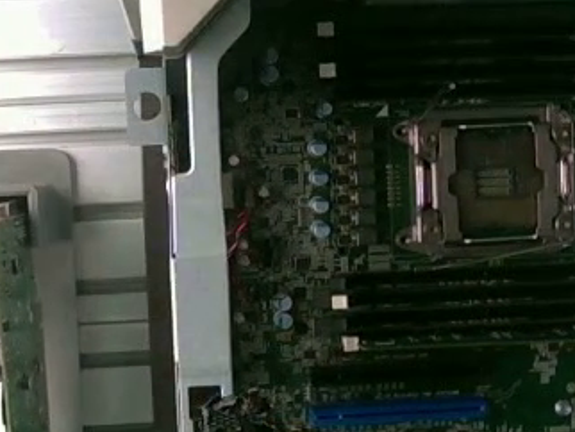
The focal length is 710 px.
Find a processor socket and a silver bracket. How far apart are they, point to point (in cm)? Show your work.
Processor socket: pixel (491, 170), depth: about 36.1 cm
Silver bracket: pixel (147, 104), depth: about 22.6 cm
Difference across the image: about 16.6 cm
Depth difference = 36.1 - 22.6 = 13.5 cm
Straight-line distance = sqrt(difference across the image^2 + depth difference^2) = sqrt(16.6^2 + 13.5^2) = 21.4 cm
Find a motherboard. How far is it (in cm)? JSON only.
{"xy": [488, 206], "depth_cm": 36.1}
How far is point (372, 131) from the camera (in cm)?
35.7
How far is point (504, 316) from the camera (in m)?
0.36
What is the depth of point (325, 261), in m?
0.36
